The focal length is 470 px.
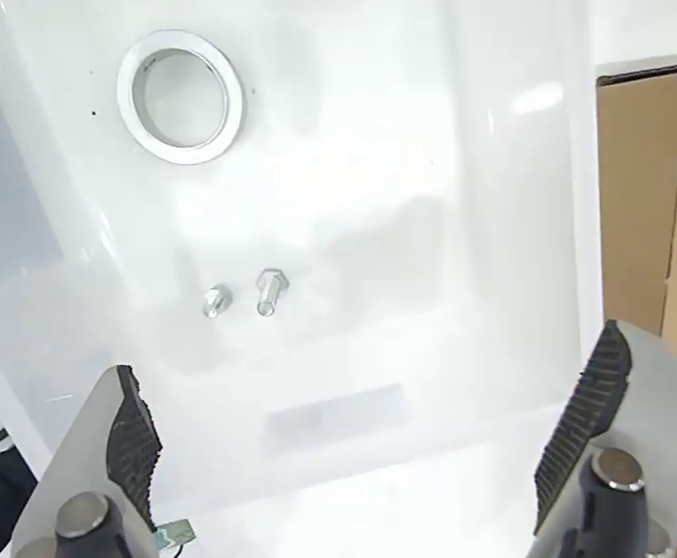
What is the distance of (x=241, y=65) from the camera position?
211 millimetres

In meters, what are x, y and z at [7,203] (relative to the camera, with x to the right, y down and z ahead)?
(-0.144, -0.032, 0.216)

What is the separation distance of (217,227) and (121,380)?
0.127 m

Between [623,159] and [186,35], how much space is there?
0.189 m

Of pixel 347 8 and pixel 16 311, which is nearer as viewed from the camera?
pixel 16 311

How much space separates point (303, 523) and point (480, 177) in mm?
239

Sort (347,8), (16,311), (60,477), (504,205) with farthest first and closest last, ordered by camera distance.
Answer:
(504,205), (347,8), (16,311), (60,477)

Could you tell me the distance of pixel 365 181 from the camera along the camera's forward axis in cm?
22.7

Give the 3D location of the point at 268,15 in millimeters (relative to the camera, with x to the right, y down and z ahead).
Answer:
(-30, -107, 206)

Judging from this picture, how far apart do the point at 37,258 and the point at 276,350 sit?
0.380 feet

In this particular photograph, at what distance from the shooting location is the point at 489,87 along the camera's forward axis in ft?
0.712

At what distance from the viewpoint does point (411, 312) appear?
248 millimetres

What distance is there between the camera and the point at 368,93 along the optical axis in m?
0.216

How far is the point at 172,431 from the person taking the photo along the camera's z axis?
0.263 meters

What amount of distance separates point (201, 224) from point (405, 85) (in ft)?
0.369

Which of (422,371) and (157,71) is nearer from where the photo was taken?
(157,71)

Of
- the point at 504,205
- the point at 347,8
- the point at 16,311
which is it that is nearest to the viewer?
the point at 16,311

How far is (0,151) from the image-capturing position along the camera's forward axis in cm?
21.8

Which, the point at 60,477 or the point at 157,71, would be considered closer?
the point at 60,477

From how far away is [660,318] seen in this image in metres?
0.183

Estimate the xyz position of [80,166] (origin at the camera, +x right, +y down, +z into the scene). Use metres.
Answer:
(-0.115, -0.048, 0.221)

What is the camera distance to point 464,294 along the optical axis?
24.6 cm

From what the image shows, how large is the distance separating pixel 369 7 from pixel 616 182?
0.434 feet
